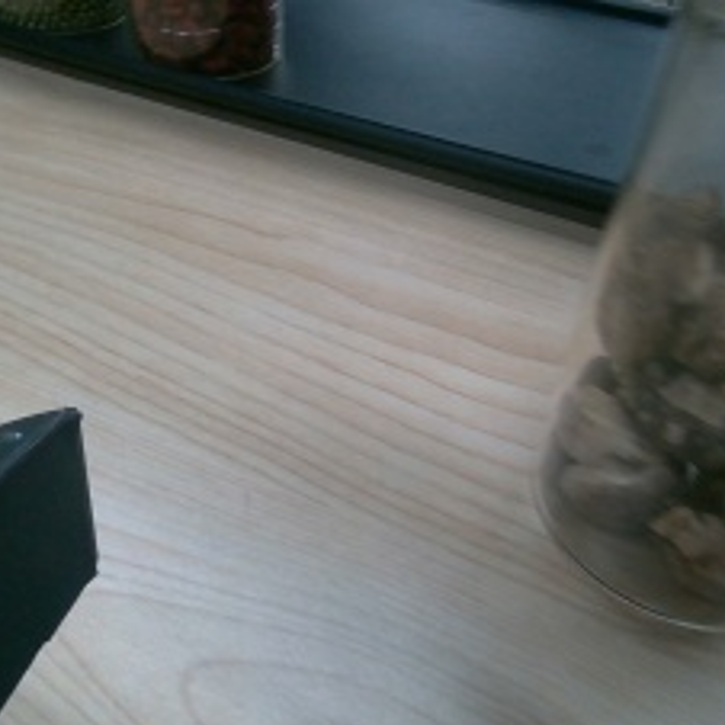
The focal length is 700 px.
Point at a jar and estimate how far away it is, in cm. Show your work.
Pixel: (213, 40)
Opposite edges: (139, 38), (280, 38)
Size in pixels = 280 - 139 = 141 px
Actual size ≈ 5.7 cm
Distance = focal length × actual size / size in pixels = 700 × 5.7 / 141 = 28.3 cm
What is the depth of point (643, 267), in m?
0.116
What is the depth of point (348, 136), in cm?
25.4
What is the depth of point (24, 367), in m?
0.177
